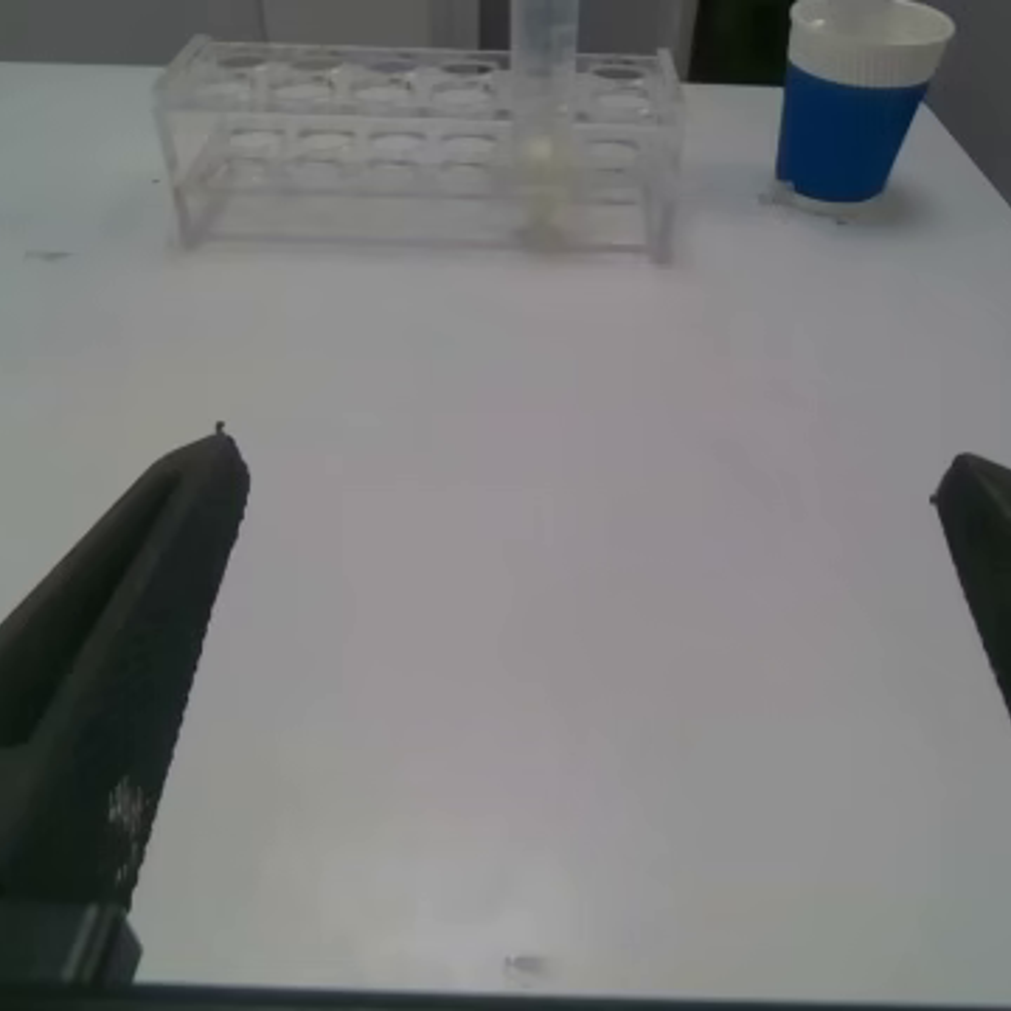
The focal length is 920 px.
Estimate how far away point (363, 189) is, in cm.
46.2
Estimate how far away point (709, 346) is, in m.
0.390
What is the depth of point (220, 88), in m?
0.425
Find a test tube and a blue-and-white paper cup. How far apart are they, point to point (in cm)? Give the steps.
Test tube: at (543, 195), depth ≈ 42.9 cm
Blue-and-white paper cup: at (869, 43), depth ≈ 42.0 cm
Gap in the image plane ≈ 16.6 cm
Depth gap = 42.9 − 42.0 = 0.9 cm
Distance = √(gap in the image plane² + depth gap²) = √(16.6² + 0.9²) = 16.6 cm
